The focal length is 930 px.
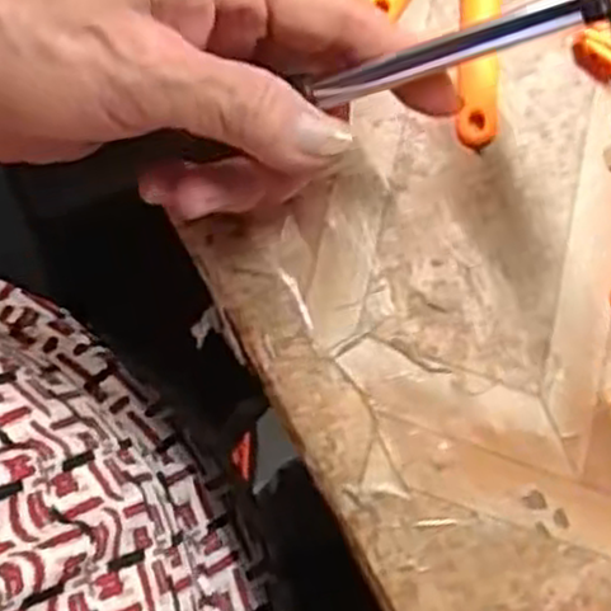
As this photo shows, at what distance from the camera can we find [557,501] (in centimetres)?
30.9

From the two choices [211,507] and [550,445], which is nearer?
[550,445]

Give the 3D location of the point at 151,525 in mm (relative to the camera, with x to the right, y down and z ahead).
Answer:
(-53, 76, 333)

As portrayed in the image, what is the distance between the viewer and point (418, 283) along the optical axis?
31.7 cm

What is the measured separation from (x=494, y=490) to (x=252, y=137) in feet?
0.472

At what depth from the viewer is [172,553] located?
13.34 inches

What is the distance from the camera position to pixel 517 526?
12.14 inches

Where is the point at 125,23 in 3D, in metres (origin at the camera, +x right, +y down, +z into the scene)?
(-0.046, -0.073, 0.238)

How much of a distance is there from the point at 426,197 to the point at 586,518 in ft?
0.392

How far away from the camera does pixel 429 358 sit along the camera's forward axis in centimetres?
31.5

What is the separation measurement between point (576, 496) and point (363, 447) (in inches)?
2.82

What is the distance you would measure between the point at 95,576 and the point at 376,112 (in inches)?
7.01

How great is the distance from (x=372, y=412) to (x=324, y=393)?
0.057 ft

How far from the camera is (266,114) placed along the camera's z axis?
0.246 m

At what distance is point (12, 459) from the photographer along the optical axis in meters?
0.290

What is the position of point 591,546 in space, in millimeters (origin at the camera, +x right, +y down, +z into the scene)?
(94, 79, 307)

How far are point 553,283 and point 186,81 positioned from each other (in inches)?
5.89

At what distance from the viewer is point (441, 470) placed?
309 mm

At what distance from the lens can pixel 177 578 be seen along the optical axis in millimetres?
335

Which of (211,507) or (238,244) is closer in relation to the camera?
(238,244)
